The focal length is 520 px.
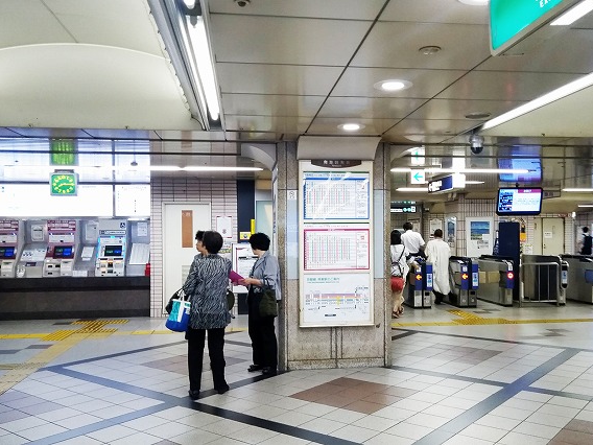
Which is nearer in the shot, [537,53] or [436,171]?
[537,53]

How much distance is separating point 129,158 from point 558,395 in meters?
6.70

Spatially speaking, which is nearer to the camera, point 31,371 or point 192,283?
point 192,283

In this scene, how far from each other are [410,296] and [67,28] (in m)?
8.85

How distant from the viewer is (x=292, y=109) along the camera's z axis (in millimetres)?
4953

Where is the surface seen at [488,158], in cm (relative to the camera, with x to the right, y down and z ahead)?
(329, -110, 890)

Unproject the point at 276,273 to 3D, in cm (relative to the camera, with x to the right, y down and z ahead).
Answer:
(-24, 59, 604)

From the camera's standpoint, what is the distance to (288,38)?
3254 millimetres

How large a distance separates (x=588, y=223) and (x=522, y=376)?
20.7 meters

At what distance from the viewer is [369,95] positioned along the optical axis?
179 inches

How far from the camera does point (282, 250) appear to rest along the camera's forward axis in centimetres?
639

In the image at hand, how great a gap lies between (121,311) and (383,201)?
652 cm

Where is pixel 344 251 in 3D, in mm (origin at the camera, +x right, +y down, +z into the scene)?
(575, 347, 6287)

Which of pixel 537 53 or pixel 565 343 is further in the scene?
pixel 565 343

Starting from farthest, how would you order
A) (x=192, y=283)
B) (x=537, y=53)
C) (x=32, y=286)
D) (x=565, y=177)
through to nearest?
(x=565, y=177) > (x=32, y=286) > (x=192, y=283) > (x=537, y=53)

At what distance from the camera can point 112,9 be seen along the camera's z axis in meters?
5.45

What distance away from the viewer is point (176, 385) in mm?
5677

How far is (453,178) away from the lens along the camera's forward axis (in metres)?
10.3

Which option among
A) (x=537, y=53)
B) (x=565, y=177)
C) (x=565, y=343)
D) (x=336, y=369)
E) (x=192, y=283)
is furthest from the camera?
(x=565, y=177)

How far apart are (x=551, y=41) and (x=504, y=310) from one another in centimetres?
900

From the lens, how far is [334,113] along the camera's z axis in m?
5.17

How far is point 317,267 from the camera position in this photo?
246 inches

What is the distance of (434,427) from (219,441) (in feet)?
5.81
